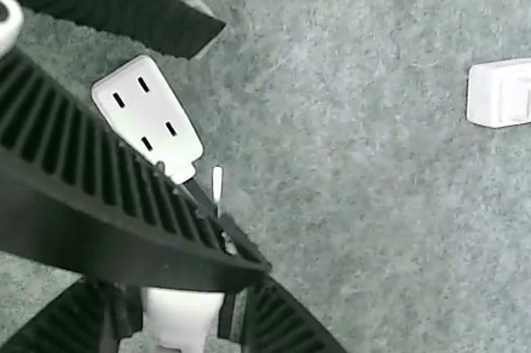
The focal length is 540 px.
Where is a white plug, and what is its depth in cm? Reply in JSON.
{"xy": [513, 92], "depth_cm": 26.5}
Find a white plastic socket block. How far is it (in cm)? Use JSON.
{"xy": [134, 98], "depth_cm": 23.1}
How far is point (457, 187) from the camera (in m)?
0.298
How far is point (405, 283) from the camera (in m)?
0.305
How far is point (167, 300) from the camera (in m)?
0.115
